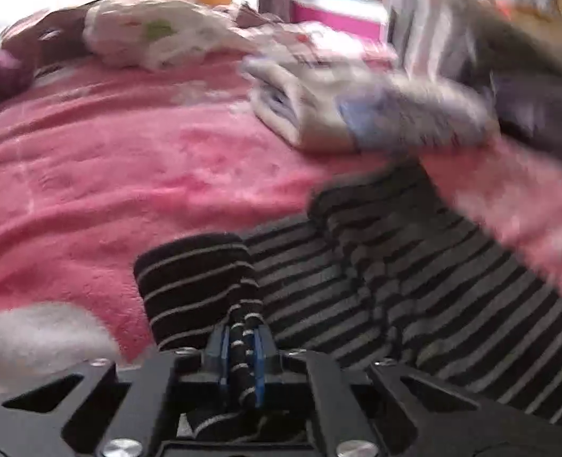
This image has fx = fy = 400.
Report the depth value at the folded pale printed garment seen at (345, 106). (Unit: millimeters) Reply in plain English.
I'd say 330 mm.

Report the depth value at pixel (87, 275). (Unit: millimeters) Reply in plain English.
I'd say 189 mm.

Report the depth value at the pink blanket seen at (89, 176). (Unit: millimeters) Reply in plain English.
I'd say 273 mm.

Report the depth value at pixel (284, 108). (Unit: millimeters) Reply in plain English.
I'd say 331 mm.

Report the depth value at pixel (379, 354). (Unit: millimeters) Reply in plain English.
I'd say 161 mm.

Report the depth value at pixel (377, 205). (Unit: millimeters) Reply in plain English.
I'd say 219 mm.

